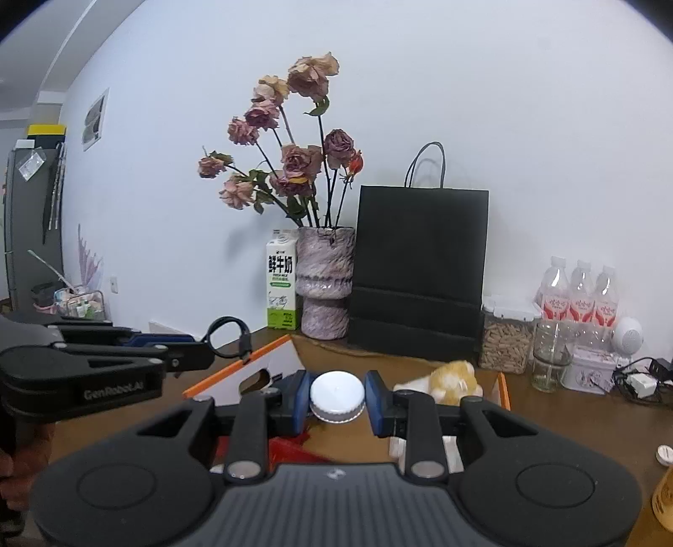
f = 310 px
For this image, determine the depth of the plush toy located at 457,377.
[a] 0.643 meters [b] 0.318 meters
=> b
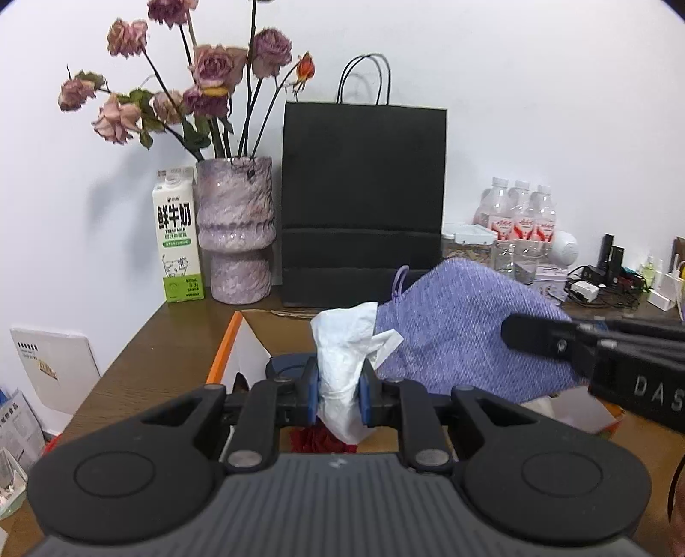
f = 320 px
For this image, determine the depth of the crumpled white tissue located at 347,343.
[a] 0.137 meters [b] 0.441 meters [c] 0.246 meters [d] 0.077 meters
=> a
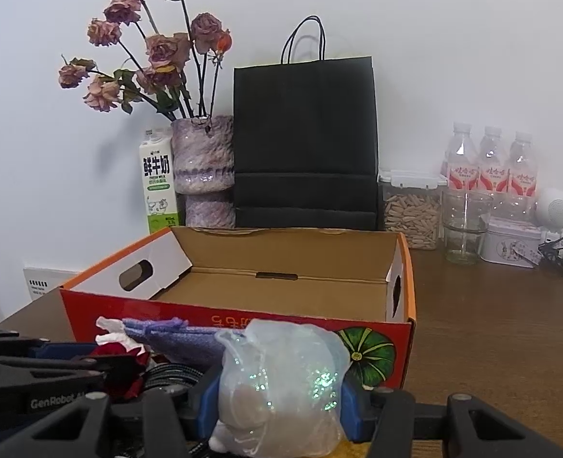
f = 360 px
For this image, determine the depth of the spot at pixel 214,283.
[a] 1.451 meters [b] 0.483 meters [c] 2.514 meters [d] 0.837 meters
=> b
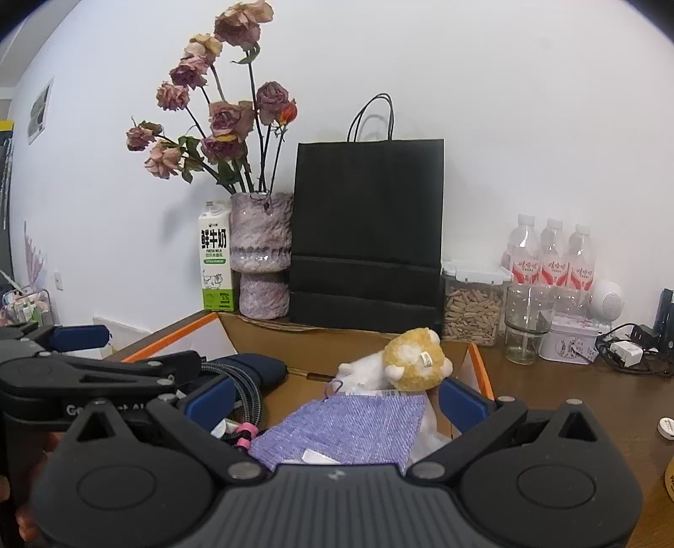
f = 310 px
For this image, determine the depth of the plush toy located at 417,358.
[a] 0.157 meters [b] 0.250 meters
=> b
